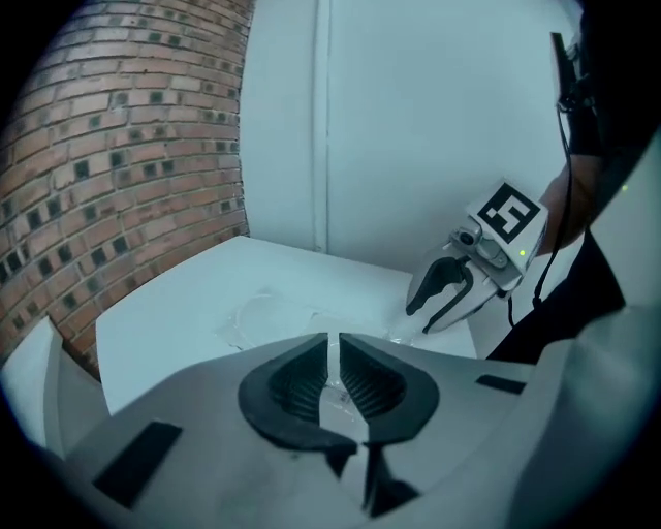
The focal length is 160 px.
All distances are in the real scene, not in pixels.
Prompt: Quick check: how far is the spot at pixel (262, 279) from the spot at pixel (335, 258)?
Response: Around 217 millimeters.

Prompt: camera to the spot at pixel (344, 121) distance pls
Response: Around 359 millimeters.

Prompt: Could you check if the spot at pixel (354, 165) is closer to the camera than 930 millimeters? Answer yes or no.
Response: Yes.

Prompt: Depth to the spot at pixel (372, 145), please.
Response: Around 365 millimeters.

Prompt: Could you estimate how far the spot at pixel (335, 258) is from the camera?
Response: Around 474 millimeters.

